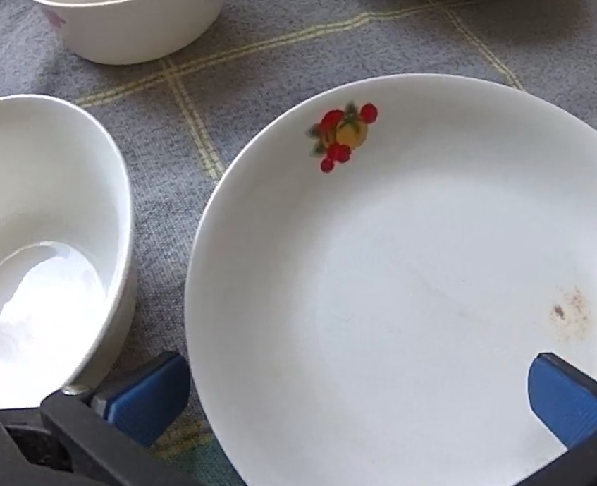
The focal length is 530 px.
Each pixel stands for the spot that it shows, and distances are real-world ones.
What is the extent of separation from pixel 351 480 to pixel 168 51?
194 mm

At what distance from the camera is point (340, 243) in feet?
0.61

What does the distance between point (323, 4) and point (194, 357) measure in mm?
208

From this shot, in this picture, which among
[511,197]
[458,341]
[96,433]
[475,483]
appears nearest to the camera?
[96,433]

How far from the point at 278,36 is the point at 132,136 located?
0.300 feet

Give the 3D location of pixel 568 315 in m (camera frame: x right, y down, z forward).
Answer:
(0.099, 0.028, 0.175)

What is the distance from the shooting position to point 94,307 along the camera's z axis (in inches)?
6.85

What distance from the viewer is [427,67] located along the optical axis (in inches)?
9.49

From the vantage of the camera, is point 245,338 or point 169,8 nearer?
point 245,338

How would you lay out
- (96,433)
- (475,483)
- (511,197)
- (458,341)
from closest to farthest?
(96,433)
(475,483)
(458,341)
(511,197)

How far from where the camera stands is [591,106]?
236mm

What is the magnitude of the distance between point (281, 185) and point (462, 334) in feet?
0.27

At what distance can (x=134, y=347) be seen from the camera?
0.17 meters

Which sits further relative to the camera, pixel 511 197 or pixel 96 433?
pixel 511 197

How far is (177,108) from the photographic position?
22.4cm

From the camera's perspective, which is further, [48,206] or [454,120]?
[454,120]

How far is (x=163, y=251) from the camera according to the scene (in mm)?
191

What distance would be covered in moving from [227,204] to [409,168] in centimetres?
7.7

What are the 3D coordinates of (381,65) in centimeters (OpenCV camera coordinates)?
(3.9, -8.6, 24.2)

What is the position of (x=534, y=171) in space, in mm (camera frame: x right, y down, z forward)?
(94, -29, 194)

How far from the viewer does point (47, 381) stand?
16.1 centimetres

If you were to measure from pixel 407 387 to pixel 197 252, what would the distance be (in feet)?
0.26

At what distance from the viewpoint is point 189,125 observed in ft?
0.71
